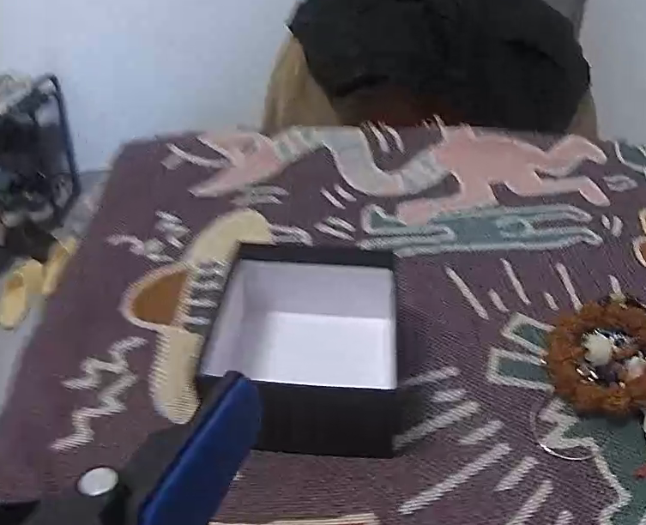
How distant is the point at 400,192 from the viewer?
0.51 m

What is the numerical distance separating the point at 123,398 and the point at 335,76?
1.695 ft

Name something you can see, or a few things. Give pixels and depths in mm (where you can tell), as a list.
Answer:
- black box [303,340]: 354 mm
- brown bead bracelet [607,357]

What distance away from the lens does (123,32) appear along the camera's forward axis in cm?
162.2

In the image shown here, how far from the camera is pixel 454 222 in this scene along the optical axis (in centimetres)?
46.9

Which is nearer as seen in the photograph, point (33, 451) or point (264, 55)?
point (33, 451)

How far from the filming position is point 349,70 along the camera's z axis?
2.221 ft

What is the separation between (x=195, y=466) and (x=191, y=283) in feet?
1.08

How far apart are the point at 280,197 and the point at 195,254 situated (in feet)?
0.36

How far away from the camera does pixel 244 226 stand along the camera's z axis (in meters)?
0.47

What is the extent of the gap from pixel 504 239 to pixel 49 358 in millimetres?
383

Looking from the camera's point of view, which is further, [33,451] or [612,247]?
[612,247]

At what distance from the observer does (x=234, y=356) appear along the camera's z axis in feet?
1.06

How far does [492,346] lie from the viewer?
34.6 cm

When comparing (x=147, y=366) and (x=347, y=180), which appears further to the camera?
(x=347, y=180)

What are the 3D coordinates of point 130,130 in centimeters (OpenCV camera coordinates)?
(-74.3, -46.7, 185.3)

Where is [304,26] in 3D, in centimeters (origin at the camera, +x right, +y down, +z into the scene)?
(-3.9, -33.6, 71.0)

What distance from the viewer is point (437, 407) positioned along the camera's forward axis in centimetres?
30.9
